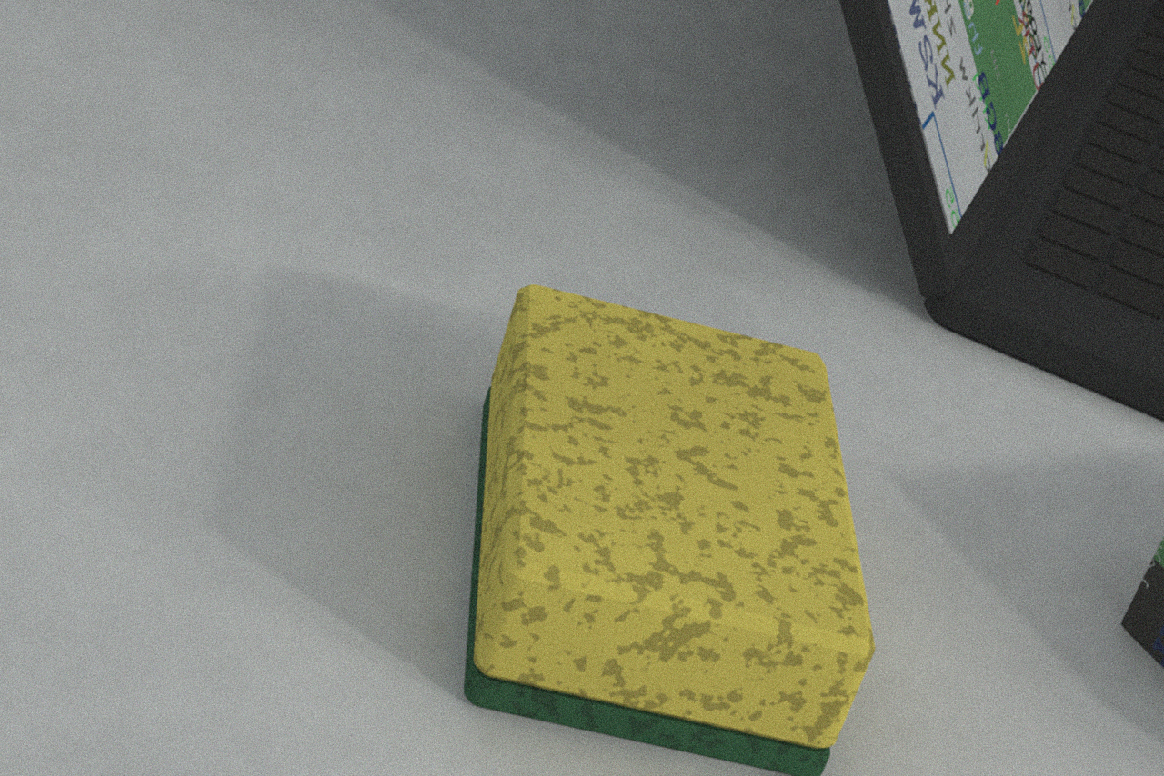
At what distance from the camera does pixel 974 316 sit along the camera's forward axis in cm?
56.0

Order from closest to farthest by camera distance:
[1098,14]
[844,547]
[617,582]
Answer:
[617,582] → [844,547] → [1098,14]

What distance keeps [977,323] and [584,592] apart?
0.676 ft

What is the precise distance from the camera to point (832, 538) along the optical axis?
1.360ft

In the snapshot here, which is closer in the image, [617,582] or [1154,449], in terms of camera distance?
[617,582]

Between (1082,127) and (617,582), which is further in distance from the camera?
(1082,127)

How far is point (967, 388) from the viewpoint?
54.4cm

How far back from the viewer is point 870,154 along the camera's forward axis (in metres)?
0.65

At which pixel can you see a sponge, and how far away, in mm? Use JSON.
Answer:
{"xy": [664, 538], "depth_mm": 400}

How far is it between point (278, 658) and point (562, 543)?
5.1cm

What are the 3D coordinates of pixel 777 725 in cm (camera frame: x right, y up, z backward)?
(3.3, -5.7, -39.8)

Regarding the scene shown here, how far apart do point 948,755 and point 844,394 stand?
0.12m

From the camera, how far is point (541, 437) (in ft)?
1.37

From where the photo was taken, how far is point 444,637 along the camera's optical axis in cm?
41.1

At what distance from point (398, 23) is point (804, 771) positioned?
294 millimetres

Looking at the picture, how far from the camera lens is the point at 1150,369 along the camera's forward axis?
552 mm

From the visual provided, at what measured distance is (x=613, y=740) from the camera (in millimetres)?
400

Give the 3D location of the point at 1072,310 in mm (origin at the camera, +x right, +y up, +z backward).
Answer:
(118, 19, -566)
